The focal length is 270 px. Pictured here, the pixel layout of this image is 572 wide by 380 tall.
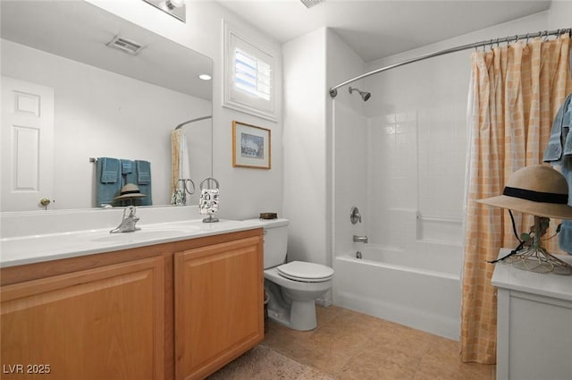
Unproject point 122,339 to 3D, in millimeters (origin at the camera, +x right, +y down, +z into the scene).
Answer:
(-653, 598, 1086)

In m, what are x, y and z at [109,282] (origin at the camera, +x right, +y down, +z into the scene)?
(-0.69, 0.36, 1.06)

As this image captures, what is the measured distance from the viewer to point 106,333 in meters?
1.04

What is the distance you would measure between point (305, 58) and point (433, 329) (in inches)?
100

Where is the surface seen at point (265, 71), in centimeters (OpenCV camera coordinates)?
(-19, -114, 259)

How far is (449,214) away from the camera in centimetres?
274

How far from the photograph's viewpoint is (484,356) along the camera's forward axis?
163cm

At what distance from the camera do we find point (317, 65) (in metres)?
2.54

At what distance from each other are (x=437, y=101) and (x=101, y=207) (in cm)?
310

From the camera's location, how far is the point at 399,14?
2.33 m

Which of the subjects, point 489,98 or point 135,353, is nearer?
point 135,353

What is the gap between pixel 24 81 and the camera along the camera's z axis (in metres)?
1.29

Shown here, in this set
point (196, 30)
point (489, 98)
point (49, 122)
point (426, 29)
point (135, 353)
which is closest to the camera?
point (135, 353)

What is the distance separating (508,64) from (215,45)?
2.02 metres

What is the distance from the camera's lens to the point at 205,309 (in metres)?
1.39

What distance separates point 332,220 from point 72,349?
2010mm

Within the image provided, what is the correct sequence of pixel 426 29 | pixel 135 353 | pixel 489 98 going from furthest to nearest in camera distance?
pixel 426 29 > pixel 489 98 > pixel 135 353

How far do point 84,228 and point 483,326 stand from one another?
2373 mm

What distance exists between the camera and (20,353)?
2.84 feet

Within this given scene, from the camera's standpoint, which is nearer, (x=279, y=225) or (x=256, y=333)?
(x=256, y=333)

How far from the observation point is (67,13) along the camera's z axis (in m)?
1.44

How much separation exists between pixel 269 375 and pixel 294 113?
2.16 metres

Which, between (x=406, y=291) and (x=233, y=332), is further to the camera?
(x=406, y=291)
